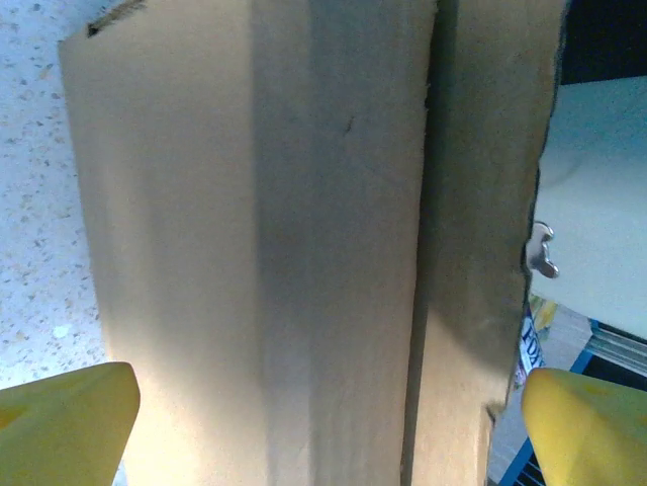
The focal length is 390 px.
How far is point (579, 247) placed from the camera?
22.3 centimetres

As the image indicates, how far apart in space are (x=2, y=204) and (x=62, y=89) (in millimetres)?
65

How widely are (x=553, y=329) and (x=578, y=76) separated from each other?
0.418 m

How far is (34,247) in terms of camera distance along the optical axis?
0.209 metres

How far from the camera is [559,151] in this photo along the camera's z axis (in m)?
0.223

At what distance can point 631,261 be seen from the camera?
20.2 cm

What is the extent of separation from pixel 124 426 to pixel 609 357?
83.1cm

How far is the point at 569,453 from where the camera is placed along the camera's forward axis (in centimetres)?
7.6

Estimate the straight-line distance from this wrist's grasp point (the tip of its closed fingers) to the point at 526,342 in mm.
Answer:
389

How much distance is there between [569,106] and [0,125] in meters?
0.326

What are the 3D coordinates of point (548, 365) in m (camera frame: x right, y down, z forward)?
(0.345, 0.188, 0.598)

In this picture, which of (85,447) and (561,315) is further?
(561,315)

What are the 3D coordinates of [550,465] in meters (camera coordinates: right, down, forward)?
(0.048, 0.047, 0.083)

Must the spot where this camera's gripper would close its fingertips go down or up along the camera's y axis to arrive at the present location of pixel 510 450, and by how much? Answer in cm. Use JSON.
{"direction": "down", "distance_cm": 28.5}

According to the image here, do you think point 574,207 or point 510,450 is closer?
point 574,207

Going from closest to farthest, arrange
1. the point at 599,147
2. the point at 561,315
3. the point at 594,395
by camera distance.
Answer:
the point at 594,395, the point at 599,147, the point at 561,315

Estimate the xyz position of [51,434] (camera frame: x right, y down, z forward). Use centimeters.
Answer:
(-4.7, 3.3, 6.7)

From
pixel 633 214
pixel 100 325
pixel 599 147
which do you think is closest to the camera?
pixel 633 214

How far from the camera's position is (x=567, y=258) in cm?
23.4

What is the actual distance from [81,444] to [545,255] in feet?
0.838

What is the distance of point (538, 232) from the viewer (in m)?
0.240

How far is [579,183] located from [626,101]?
0.071 metres

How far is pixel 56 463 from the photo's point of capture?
68 mm

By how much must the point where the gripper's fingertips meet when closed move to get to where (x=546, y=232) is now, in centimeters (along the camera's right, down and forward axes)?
(13.3, -4.0, 14.2)

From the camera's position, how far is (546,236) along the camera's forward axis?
23.7 centimetres

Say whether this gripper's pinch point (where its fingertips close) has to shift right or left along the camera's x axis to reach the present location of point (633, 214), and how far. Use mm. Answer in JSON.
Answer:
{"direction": "right", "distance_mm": 148}

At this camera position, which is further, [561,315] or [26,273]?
[561,315]
